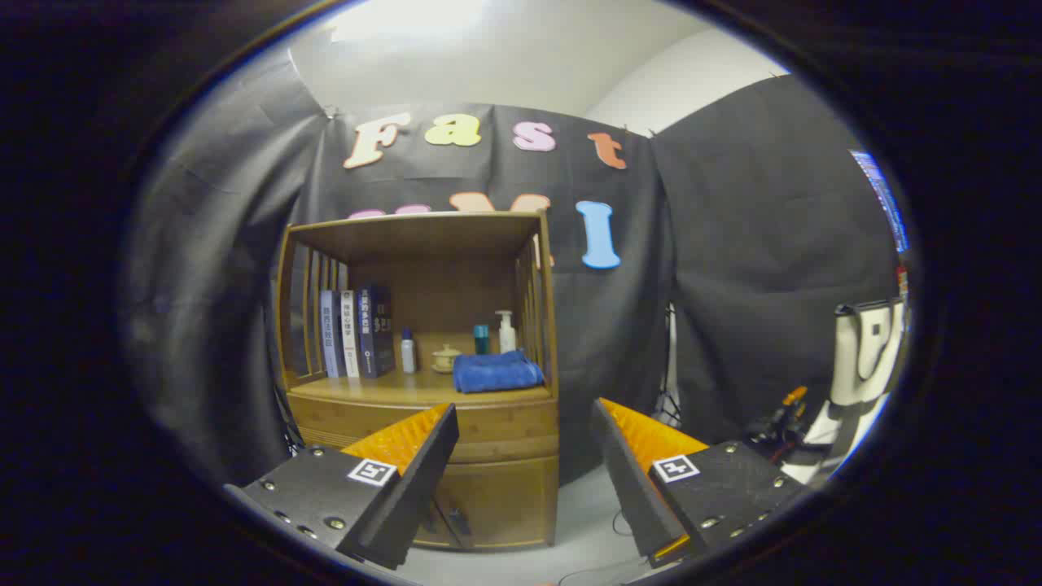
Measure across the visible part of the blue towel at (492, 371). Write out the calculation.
Physical size ≈ 17.1 cm
Endpoints: (453, 375), (538, 367)
Size in the image = √((538 − 453)² + (375 − 367)²) = 85 px
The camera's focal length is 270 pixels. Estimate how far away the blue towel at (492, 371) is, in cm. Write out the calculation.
Depth = focal length × physical size ÷ size in the image = 270 × 17.1 ÷ 85 = 54.3 cm
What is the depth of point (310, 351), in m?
0.47
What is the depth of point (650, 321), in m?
1.07
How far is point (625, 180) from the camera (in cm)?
107.9
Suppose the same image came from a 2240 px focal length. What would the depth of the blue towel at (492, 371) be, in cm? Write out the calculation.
Depth = focal length × physical size ÷ size in the image = 2240 × 17.1 ÷ 85 = 450.6 cm
